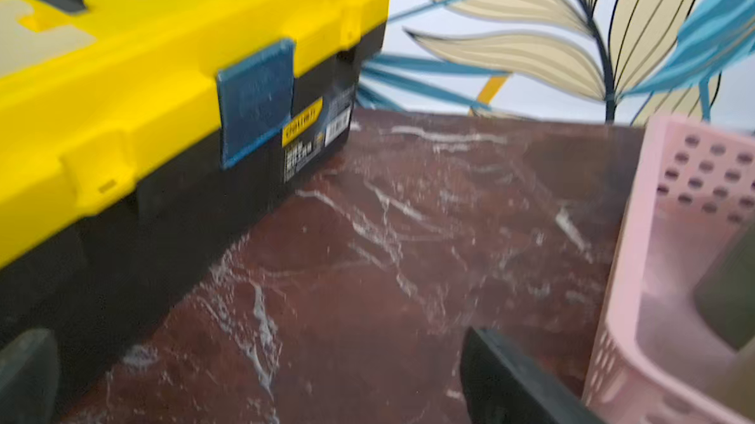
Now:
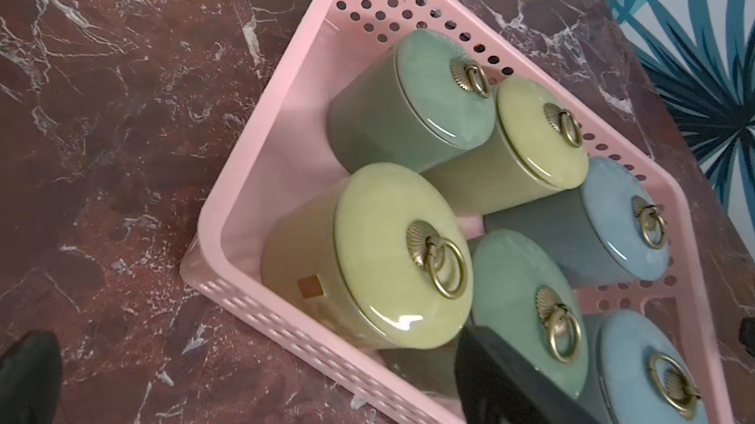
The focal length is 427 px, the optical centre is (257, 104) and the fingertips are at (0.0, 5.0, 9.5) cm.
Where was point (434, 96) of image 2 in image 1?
out of view
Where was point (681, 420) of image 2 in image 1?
out of view
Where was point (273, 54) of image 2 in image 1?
[600, 238]
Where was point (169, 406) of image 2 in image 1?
out of view
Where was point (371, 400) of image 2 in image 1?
out of view
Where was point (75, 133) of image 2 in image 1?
[433, 297]
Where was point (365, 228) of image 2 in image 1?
out of view
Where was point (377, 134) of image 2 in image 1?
out of view
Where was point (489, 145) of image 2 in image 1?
out of view
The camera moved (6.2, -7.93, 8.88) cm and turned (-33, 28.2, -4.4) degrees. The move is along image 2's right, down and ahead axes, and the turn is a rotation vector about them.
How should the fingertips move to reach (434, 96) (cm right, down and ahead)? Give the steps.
Match in image 1: out of view, so can't triangulate
Depth by eye: about 25.5 cm
Right of the camera = (x - centre x) * depth / focal length = (434 - 257) * 25.5 / 427 = 10.6 cm
Down from the camera = (y - centre y) * depth / focal length = (96 - 104) * 25.5 / 427 = -0.5 cm
From the fingertips = (right, down, depth) - fingertips = (10.6, -0.5, 25.5) - (0.0, 5.0, 9.5) = (10.6, -5.5, 16.0) cm
Is that point where the fingertips would close? no
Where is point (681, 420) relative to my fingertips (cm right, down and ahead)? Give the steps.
Match in image 1: out of view, so can't triangulate
Depth by eye: about 21.8 cm
Right of the camera: about 21.7 cm
Down from the camera: about 15.2 cm
From the fingertips = (right, down, depth) - fingertips = (21.7, 15.2, 21.8) - (0.0, 5.0, 9.5) = (21.7, 10.2, 12.3) cm
Is that point where the fingertips would close? no
